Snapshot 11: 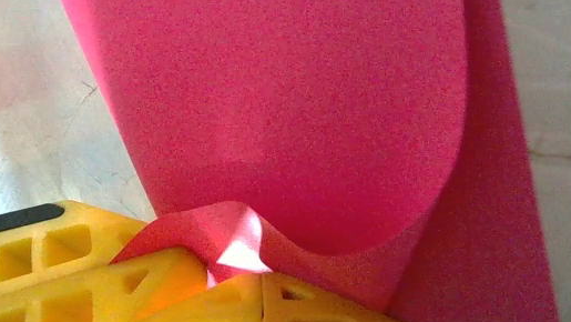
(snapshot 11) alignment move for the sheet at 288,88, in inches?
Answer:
right by 0.1 inches, up by 1.9 inches
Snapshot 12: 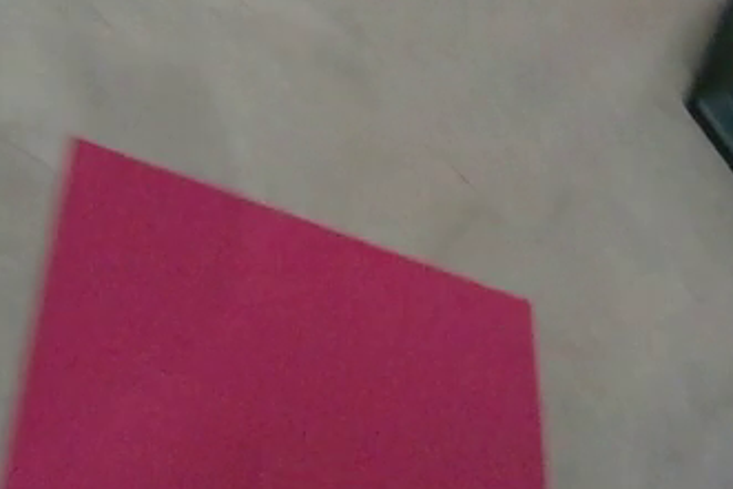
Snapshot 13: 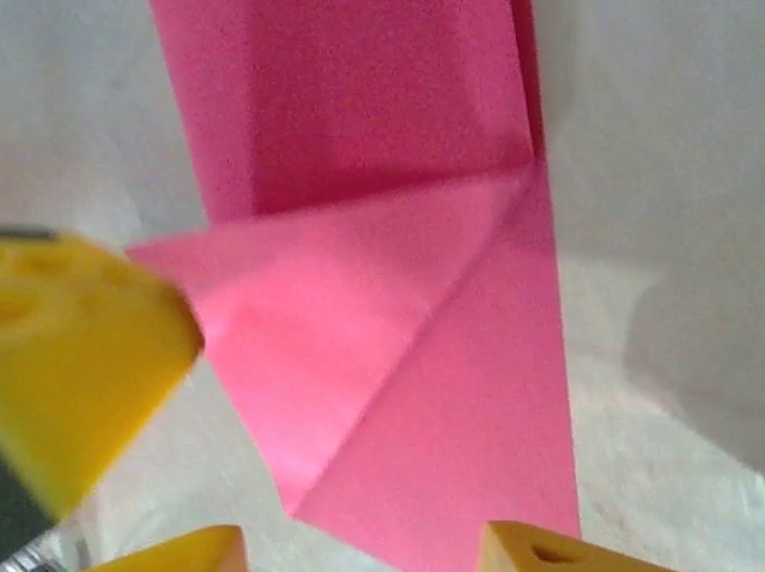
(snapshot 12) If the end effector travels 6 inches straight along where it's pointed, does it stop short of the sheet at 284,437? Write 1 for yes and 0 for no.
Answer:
0
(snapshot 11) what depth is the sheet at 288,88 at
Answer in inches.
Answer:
2.7 inches
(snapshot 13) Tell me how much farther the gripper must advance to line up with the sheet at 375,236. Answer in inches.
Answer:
2.3 inches
